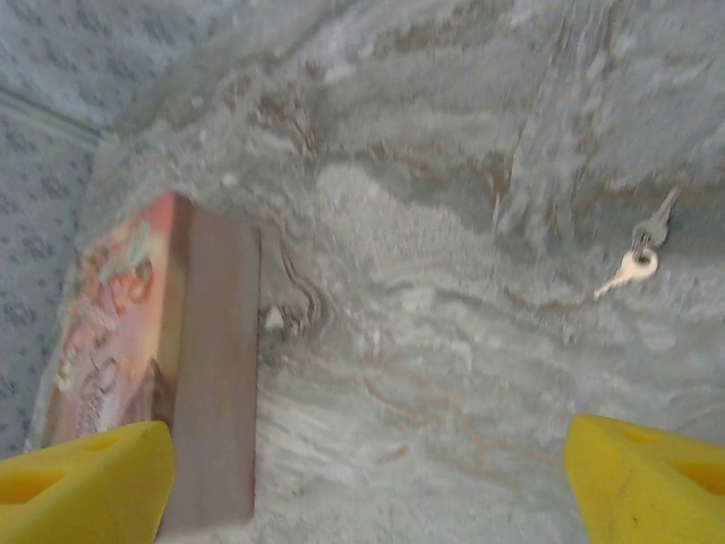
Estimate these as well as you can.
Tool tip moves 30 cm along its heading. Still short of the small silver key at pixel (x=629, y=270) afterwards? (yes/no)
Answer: no
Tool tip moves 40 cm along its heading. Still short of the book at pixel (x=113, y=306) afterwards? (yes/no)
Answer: no
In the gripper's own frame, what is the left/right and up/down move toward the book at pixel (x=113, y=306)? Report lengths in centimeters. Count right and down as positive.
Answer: [-19.8, 10.3]
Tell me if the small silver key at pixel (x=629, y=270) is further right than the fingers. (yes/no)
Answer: yes
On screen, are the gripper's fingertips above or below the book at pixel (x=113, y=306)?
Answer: below
